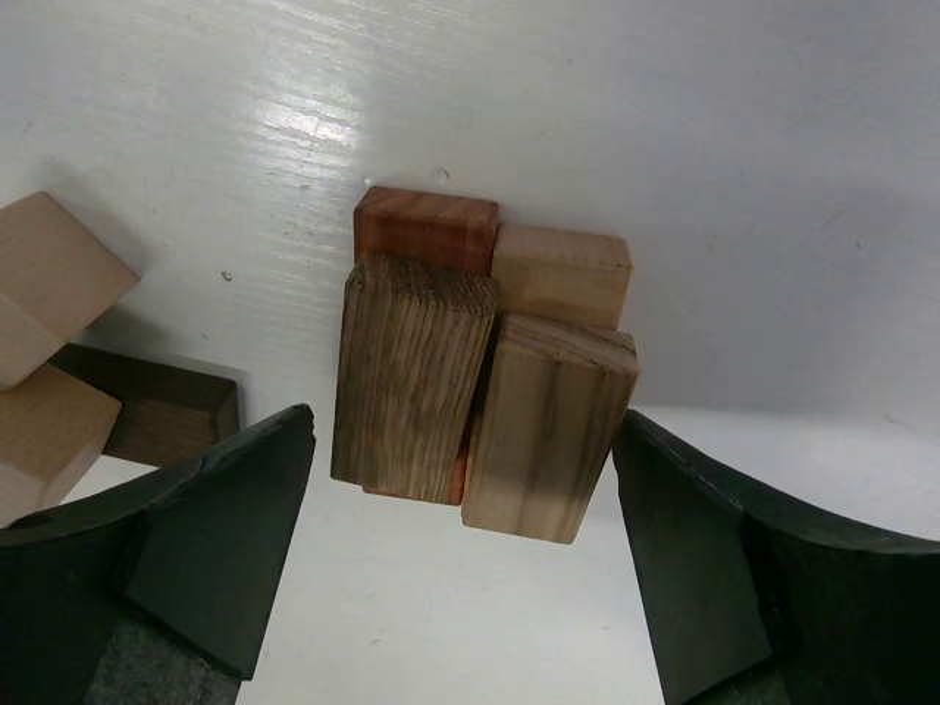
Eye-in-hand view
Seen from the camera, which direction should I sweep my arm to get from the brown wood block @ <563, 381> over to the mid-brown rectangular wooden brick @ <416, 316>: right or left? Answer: left
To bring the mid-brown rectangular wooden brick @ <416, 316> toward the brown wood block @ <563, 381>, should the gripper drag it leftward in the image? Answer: no
